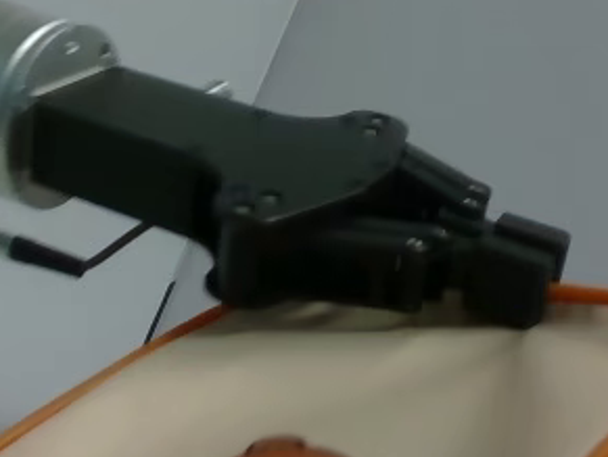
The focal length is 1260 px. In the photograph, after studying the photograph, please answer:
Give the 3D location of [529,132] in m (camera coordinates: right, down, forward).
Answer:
(0.139, -0.059, 0.786)

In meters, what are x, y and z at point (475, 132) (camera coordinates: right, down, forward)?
(0.109, -0.062, 0.815)

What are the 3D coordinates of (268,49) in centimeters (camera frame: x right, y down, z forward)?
(-2.7, -13.9, 97.4)

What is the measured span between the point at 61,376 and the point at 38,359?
0.025 metres

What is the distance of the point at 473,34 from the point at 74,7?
0.898ft

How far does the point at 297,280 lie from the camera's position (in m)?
0.311

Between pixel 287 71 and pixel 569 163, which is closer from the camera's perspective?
pixel 569 163

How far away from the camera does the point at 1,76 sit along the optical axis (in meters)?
0.321

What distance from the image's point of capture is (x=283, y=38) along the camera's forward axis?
3.198ft

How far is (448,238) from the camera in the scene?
0.316 meters

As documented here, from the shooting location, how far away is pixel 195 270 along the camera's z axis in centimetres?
97.4

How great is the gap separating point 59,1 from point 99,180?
562 millimetres

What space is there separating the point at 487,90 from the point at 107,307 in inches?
13.04

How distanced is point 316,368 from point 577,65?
0.513 meters

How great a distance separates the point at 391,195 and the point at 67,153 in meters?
0.085

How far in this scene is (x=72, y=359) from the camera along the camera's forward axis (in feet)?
3.090

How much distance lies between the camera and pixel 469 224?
32.3 cm

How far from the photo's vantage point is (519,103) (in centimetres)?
79.8

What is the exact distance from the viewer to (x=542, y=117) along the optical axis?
78.3cm
